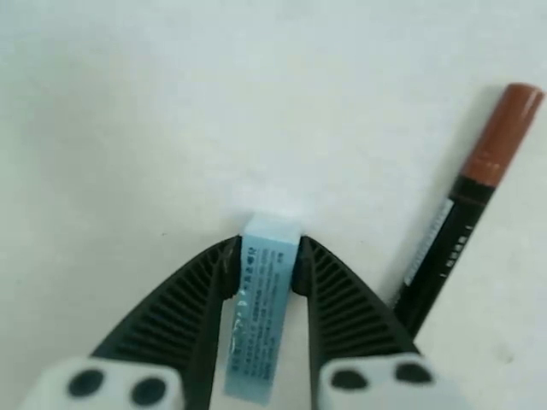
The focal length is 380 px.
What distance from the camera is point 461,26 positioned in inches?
4.37

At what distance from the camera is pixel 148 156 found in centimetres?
13.2

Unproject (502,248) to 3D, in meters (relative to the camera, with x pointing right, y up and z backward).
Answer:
(0.070, -0.014, -0.123)

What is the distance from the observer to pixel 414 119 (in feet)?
0.389

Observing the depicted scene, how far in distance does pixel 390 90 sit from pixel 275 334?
87 mm

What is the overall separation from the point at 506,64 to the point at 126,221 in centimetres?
13.4

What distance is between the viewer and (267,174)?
13.1cm

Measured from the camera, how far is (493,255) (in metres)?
0.124

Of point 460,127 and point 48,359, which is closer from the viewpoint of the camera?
point 460,127

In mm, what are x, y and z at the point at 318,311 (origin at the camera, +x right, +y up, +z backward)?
(9, -27, -98)

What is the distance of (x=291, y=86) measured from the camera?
123mm

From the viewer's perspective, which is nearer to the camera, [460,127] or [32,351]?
[460,127]

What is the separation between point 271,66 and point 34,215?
0.106 meters

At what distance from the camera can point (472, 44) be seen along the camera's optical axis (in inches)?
4.39

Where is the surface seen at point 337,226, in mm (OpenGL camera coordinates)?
(18, -7, -130)

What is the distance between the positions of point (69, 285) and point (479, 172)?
0.501 feet

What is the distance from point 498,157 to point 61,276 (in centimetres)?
16.0

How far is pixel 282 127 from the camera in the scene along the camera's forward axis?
12.6 cm

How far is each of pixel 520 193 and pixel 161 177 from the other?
117 mm

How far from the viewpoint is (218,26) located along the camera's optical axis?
0.402ft
